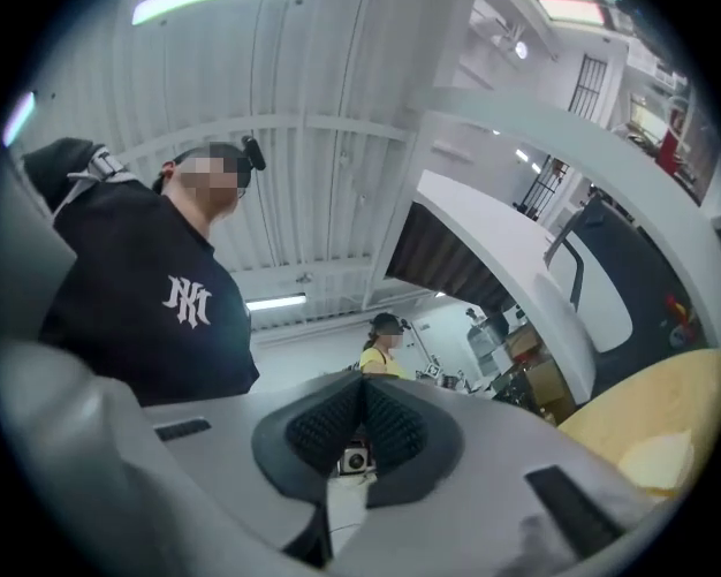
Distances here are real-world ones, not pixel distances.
The point at [313, 304] and the point at [365, 260] are 132cm apart.
The point at [365, 260] is at a depth of 252cm.
Along the depth axis, the point at [419, 338] lies beyond the point at [313, 304] by 56cm.
Checking the point at [349, 316] against the point at [294, 373], the farther from the camera turns out to be the point at [349, 316].
The point at [335, 300] appears at a camera distance of 325cm.
